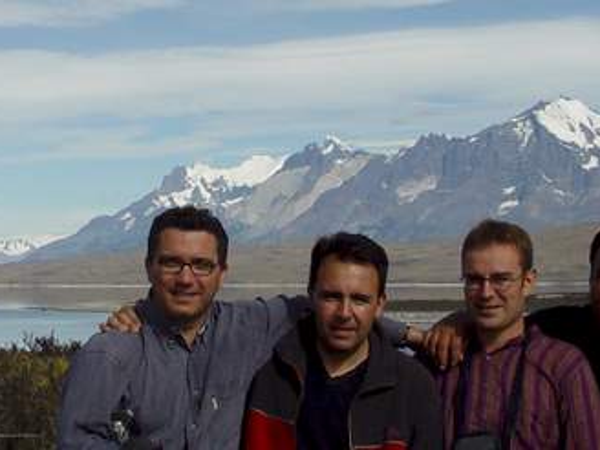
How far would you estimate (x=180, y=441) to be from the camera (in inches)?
158

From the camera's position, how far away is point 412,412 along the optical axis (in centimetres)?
397

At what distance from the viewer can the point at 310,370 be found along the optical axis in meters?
4.08

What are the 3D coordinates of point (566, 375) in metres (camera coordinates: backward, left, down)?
(-3.97, -0.69, 0.39)

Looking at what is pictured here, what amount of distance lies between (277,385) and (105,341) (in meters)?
0.47

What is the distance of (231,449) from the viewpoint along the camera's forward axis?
4.03 m

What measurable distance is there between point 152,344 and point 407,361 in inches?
26.7

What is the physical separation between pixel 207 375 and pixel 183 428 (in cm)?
15

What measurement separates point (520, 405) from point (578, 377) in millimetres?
173

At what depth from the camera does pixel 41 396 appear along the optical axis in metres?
12.0

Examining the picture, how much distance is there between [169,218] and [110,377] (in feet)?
1.67

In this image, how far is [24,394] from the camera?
11951 mm

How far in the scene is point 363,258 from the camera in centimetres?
406

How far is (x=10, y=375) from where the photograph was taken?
42.6ft

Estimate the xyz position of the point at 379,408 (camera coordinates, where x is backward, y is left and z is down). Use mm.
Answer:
(-3961, -207, 479)

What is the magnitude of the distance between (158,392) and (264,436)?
31cm

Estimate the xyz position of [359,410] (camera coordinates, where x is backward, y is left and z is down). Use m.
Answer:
(-3.96, -0.15, 0.48)

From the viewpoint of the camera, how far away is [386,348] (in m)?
4.04
